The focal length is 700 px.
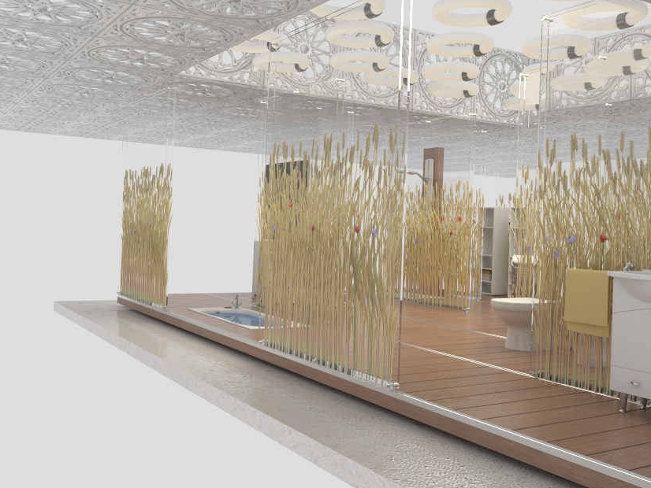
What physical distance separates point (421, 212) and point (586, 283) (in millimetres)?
5436

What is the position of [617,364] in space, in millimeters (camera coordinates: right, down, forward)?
(1705, 701, 4177)

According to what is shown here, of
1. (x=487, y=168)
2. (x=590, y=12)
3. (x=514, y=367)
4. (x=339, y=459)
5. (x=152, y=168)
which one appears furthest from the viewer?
(x=487, y=168)

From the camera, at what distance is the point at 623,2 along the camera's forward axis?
14.8 feet

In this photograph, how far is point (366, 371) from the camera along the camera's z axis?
467 cm

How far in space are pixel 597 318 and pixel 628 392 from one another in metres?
0.56

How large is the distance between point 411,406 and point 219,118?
8.27 meters

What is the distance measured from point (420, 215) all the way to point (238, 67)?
10.8 ft

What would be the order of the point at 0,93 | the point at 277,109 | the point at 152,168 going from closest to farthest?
the point at 277,109 → the point at 152,168 → the point at 0,93

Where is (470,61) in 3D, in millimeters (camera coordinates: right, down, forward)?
(2264, -2858, 10907)

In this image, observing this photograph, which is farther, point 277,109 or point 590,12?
point 277,109

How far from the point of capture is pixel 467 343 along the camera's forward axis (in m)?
6.54

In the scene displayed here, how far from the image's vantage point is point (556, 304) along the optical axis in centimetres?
493

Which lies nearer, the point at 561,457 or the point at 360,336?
the point at 561,457

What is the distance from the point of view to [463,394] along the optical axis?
14.6 feet

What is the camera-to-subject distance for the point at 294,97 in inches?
218

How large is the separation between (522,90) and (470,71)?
1.87 metres

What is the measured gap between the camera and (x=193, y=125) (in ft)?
40.9

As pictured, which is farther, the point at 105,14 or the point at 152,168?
the point at 152,168

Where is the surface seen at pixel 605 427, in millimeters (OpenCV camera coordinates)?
(1506, 985, 3855)

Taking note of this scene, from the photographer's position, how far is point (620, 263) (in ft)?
14.8

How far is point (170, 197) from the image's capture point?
810cm

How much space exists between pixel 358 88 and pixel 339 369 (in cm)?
196
